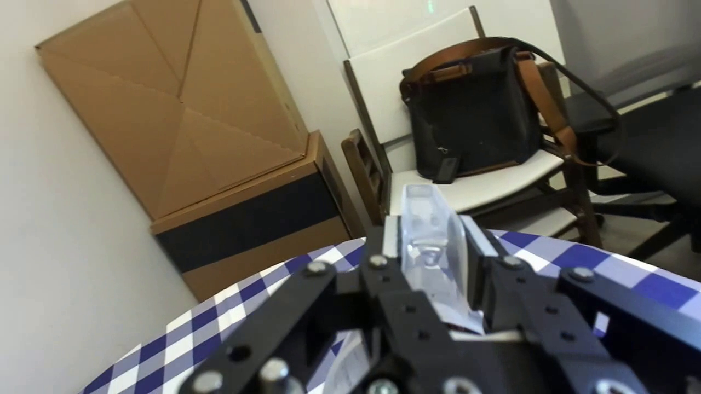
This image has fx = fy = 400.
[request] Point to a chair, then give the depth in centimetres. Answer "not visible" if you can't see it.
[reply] column 481, row 189, 103.9cm
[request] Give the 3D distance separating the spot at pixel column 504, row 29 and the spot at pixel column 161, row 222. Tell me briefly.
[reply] They're about 124.6cm apart.
